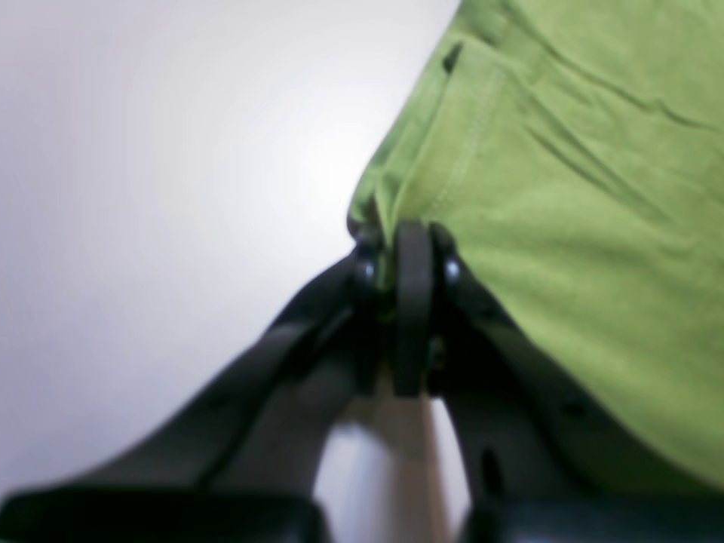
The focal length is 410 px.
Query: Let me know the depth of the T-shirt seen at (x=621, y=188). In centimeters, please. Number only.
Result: 14.3
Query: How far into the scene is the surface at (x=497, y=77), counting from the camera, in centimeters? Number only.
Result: 14.4
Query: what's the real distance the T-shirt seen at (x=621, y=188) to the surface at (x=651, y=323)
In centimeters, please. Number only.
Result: 5.0
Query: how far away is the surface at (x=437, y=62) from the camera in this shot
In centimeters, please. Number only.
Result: 14.5
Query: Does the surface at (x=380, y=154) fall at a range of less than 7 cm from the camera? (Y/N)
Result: N
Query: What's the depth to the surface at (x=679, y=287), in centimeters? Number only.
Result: 14.3
